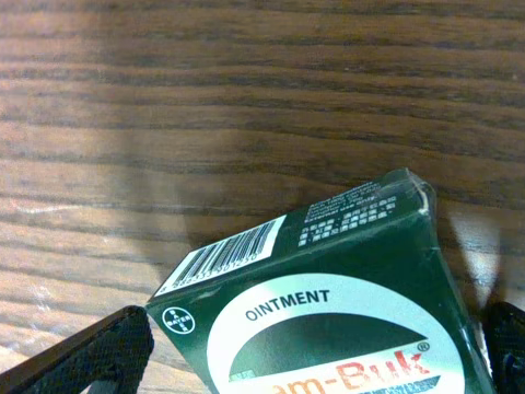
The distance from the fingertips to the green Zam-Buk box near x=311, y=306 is 2.8 cm.
